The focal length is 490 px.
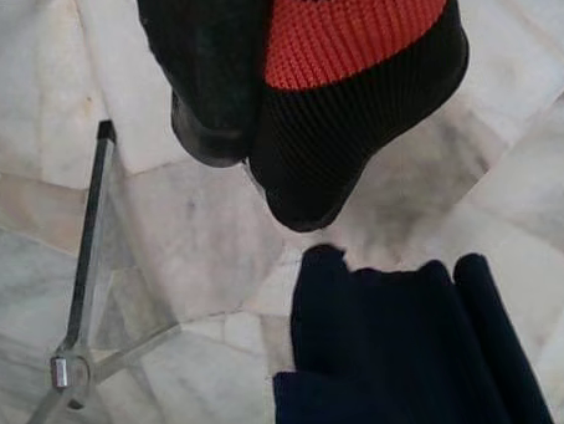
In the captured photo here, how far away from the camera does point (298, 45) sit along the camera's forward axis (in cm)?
6.0

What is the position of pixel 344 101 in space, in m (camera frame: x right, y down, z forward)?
(0.008, -0.014, 0.064)

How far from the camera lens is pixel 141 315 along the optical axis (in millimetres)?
913

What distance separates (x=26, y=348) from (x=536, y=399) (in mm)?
941

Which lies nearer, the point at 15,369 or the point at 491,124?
the point at 491,124

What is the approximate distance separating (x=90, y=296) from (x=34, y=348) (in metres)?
0.473

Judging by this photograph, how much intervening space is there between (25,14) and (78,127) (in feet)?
0.569

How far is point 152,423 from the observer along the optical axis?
1.050 metres

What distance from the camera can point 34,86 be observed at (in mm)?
720

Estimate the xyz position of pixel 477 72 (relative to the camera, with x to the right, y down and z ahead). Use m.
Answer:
(0.251, -0.180, 0.662)

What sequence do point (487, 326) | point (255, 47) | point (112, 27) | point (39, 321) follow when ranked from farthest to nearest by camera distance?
point (39, 321), point (112, 27), point (487, 326), point (255, 47)

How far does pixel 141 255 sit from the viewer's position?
2.790 ft

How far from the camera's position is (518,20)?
62.8cm

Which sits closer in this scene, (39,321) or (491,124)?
(491,124)

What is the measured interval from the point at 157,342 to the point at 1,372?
0.419 meters

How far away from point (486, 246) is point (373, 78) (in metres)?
0.786

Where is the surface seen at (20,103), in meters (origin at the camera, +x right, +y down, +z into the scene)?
(-0.400, -0.166, 0.735)

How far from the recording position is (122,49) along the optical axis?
2.236 feet

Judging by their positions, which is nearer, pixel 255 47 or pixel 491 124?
pixel 255 47

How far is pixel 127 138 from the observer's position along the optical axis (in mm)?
748

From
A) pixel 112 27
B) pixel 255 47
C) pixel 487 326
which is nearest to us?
pixel 255 47

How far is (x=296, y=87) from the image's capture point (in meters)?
0.063

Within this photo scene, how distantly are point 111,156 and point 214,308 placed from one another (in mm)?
330
